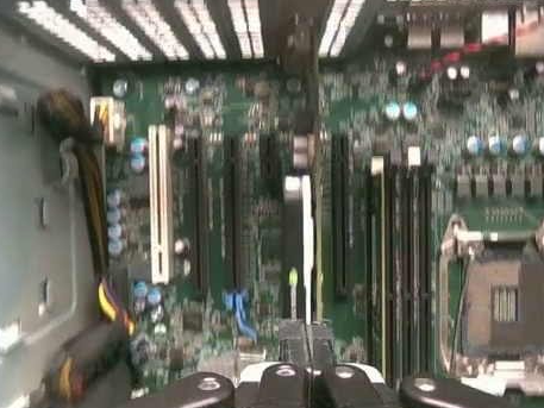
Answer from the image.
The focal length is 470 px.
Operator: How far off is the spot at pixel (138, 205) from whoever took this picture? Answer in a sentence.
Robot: I'd estimate 27.3 centimeters.
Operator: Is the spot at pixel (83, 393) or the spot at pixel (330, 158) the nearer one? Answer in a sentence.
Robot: The spot at pixel (83, 393) sits closer.
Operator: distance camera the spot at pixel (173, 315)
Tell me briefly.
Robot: Around 27.5 centimeters.
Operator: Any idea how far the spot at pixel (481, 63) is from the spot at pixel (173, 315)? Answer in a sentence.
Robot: They're about 22.9 centimeters apart.
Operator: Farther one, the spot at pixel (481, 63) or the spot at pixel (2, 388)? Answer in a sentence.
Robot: The spot at pixel (481, 63) is the more distant one.
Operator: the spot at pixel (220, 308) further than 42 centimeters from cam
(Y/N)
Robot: N
